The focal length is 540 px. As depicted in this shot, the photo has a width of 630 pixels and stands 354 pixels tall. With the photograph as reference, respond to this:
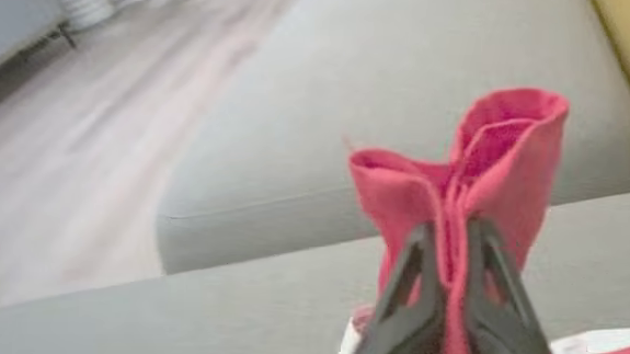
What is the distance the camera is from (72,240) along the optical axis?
141.8 centimetres

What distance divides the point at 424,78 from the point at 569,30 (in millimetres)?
191

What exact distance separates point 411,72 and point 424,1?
0.224m

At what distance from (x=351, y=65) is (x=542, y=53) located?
0.780 feet

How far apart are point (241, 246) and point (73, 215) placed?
3.477 feet

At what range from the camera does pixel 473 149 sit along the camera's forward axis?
13.5cm

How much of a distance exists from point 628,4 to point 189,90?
1.580 metres

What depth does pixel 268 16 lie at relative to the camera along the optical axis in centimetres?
236.6

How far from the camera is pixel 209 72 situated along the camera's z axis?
2.034m

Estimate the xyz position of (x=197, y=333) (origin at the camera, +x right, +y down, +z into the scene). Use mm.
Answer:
(-77, 108, 395)

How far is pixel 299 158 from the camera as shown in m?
0.593

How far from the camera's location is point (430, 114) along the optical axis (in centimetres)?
55.2

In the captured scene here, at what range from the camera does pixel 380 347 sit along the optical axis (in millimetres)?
73

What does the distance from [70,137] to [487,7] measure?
5.374 ft

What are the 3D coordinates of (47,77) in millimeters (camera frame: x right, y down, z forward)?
(-1173, -447, 2778)

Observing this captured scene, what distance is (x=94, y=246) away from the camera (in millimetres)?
1350

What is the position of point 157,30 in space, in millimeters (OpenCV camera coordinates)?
(-717, -690, 2805)

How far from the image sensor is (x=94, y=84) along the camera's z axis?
2.406 metres
